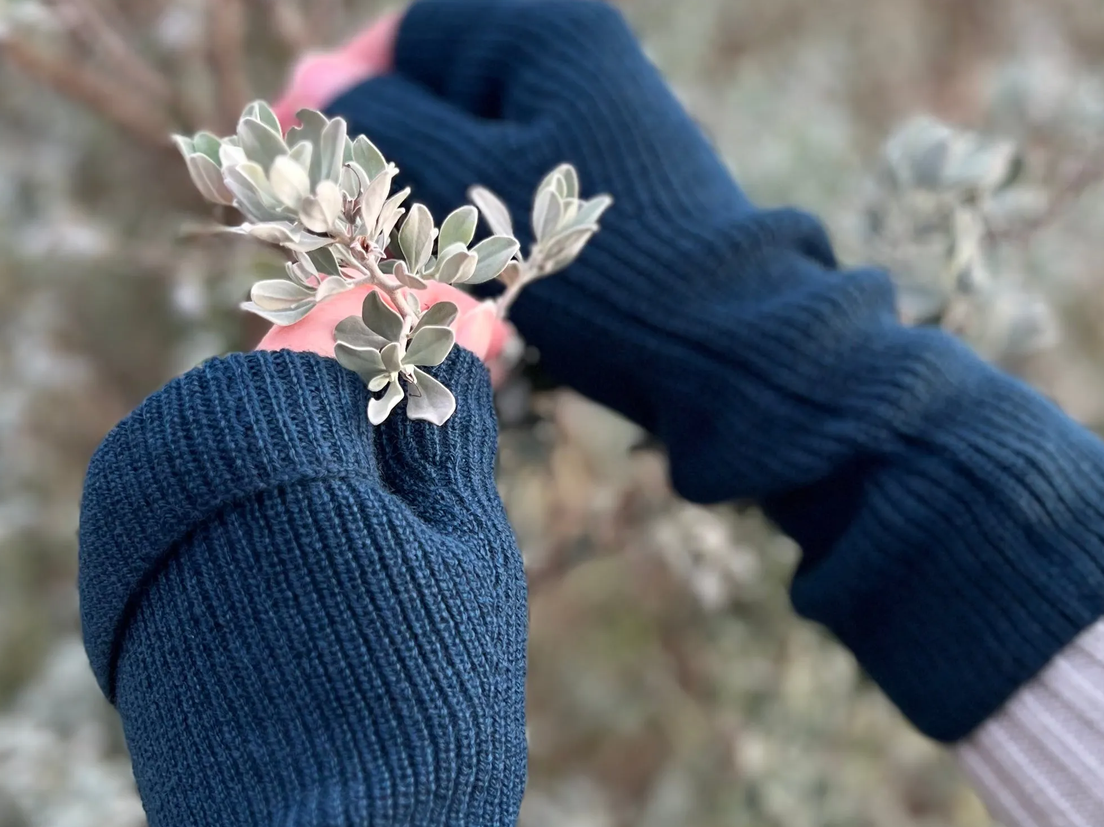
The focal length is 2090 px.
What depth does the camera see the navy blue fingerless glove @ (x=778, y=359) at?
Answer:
51.8 cm
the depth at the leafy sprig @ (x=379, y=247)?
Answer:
45.1 cm
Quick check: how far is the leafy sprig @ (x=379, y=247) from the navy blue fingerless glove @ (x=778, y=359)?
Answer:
11.6 cm
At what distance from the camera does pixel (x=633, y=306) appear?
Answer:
52.7 cm
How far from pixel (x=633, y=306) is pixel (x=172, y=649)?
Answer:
14.8 cm
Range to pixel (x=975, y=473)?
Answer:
51.3 cm
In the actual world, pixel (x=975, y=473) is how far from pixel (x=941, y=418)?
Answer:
1.7 cm
